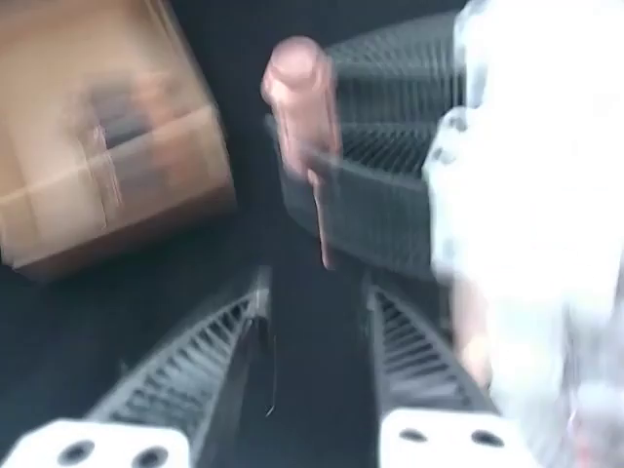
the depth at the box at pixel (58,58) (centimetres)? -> 37.0 cm
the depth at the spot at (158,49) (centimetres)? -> 37.7 cm
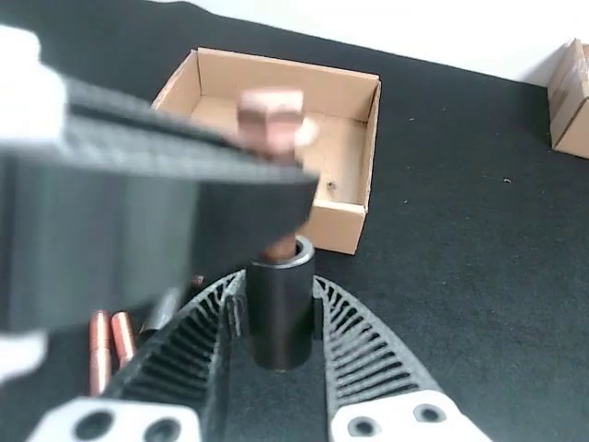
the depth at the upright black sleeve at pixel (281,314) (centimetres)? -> 11.6 cm
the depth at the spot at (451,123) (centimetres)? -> 39.6 cm
